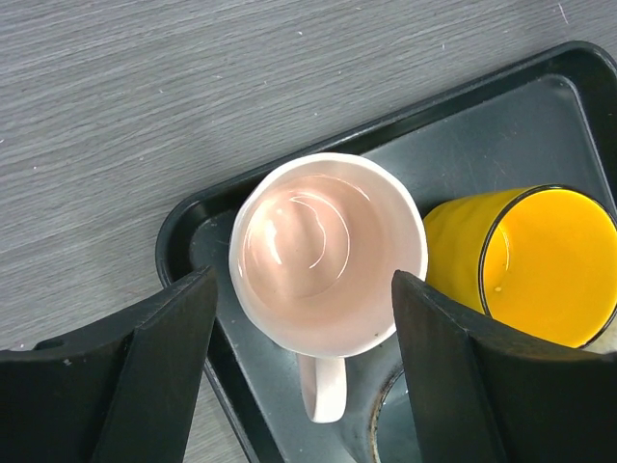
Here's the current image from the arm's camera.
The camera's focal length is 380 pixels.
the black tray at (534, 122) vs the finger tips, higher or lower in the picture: higher
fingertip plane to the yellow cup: 0.065 m
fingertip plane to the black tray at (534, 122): 0.161 m
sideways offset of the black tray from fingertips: 0.171 m to the right
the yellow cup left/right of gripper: right
